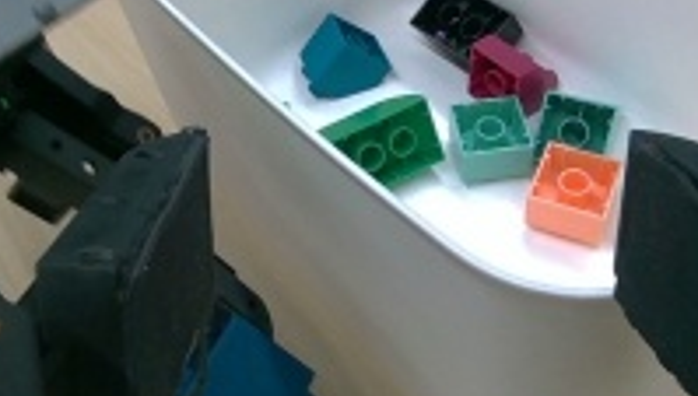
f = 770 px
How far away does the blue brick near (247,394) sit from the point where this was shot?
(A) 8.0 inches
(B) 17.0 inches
(A)
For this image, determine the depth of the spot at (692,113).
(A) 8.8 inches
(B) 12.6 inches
(B)
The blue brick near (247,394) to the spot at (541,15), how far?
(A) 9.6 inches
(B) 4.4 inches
(A)
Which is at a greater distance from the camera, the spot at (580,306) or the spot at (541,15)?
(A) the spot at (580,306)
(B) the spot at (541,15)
(B)
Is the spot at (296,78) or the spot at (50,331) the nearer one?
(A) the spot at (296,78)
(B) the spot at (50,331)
(B)
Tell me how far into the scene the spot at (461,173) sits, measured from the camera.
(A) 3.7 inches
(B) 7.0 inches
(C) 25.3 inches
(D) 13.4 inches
(D)
